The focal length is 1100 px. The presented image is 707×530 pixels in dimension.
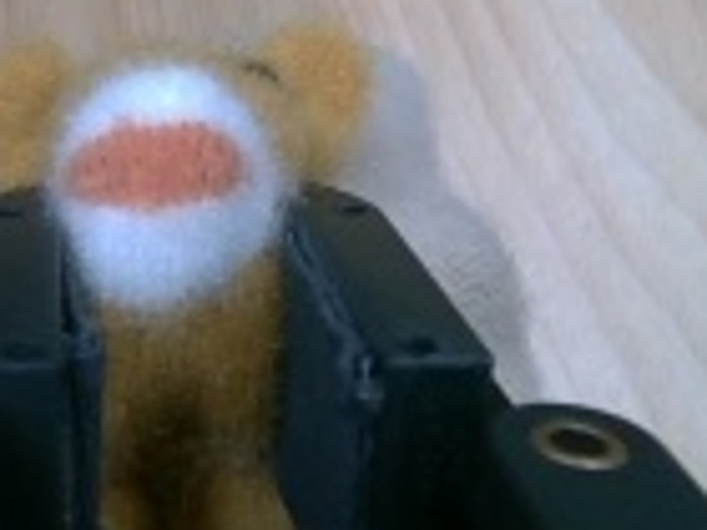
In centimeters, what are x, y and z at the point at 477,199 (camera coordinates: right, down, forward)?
(2.3, -1.3, 23.0)

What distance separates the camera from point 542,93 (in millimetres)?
244

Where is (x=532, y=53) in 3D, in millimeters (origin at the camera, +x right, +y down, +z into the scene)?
(37, -46, 249)

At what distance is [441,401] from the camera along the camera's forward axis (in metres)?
0.07

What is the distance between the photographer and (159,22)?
0.24 meters

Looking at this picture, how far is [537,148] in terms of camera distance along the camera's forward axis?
238mm

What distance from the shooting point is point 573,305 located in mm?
223

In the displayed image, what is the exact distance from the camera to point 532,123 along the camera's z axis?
0.788ft

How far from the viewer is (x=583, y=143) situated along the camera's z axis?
24.0 cm

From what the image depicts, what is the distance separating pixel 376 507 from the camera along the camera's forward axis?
0.07 metres

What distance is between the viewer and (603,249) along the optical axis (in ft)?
0.75

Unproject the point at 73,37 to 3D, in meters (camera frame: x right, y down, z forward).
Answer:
(-0.061, -0.050, 0.235)
